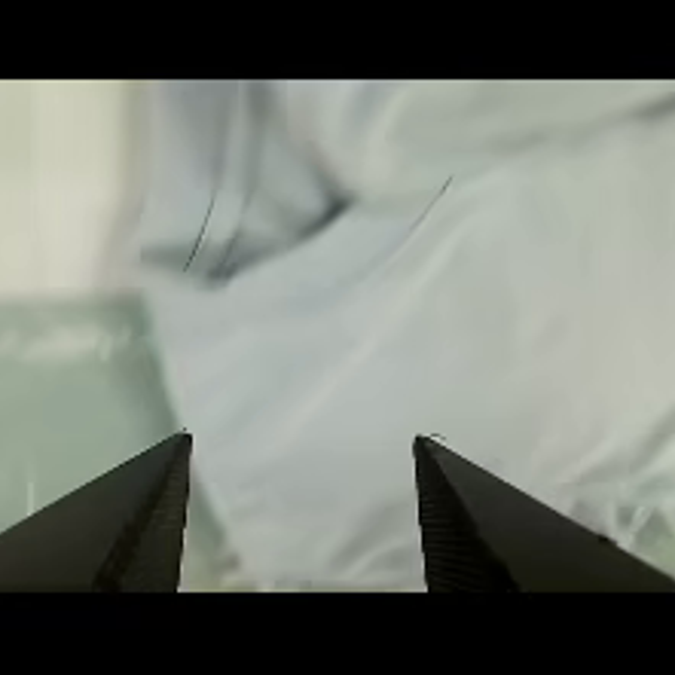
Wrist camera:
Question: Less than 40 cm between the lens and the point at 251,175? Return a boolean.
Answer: True

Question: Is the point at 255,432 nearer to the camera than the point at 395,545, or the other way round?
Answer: The point at 255,432

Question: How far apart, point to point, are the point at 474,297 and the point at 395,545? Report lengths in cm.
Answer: Approx. 12.7 cm

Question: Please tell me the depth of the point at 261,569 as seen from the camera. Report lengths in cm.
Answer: Approx. 31.8 cm

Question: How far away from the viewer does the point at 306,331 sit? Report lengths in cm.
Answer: Approx. 26.5 cm

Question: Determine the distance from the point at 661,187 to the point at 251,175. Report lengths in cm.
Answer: Approx. 17.2 cm

